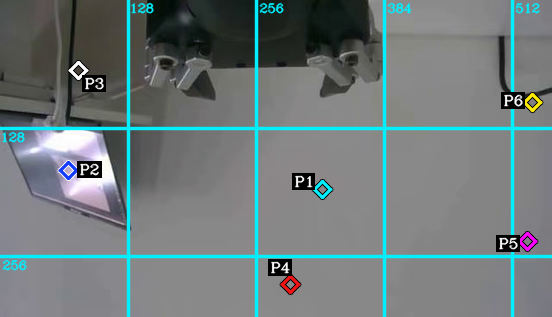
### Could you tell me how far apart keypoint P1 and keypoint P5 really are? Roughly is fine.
~327mm

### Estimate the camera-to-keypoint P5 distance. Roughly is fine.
~438mm

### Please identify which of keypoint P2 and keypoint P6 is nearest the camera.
Keypoint P6

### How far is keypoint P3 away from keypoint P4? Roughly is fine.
~554mm

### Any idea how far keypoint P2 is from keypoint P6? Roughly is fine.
~882mm

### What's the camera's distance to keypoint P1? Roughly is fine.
~539mm

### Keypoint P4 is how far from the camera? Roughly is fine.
~559mm

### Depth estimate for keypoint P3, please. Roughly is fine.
~489mm

